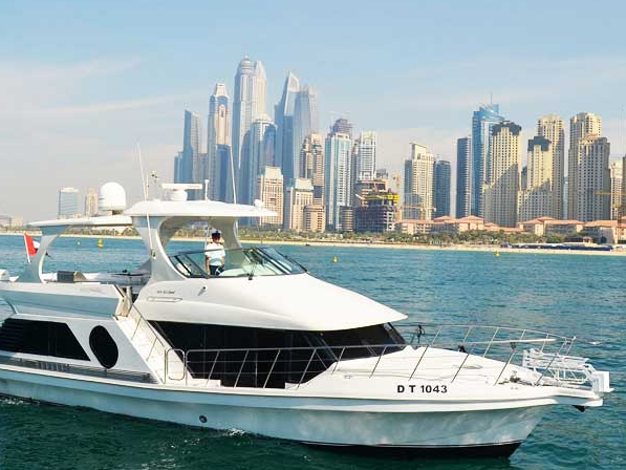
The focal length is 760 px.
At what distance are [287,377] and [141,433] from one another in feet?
8.57

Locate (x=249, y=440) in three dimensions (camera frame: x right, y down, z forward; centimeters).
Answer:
(-98, 315, 1176)

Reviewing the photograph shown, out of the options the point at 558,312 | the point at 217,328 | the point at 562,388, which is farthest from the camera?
the point at 558,312

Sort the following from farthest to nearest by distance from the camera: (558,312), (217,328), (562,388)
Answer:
(558,312)
(217,328)
(562,388)

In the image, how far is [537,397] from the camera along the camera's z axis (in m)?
10.5

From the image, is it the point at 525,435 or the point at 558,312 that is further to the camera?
the point at 558,312

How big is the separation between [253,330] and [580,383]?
5.00 m

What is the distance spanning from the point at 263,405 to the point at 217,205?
13.1ft

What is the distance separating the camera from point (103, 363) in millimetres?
13018

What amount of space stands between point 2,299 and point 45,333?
162 cm

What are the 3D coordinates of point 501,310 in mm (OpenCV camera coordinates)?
(8772, 3483, 35453)

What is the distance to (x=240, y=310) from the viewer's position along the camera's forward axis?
39.5 feet

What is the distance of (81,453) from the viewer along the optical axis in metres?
11.6

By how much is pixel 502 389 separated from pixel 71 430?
6.92 metres

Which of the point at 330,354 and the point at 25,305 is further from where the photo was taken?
the point at 25,305

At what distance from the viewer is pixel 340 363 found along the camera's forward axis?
11580 mm

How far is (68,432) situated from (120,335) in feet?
5.69

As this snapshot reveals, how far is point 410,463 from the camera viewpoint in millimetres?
11072

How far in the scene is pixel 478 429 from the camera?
1087cm

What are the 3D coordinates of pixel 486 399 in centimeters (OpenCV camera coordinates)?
(236, 224, 1047)

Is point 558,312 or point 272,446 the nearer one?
point 272,446

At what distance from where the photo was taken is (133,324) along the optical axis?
12903mm

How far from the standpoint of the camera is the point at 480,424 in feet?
35.6
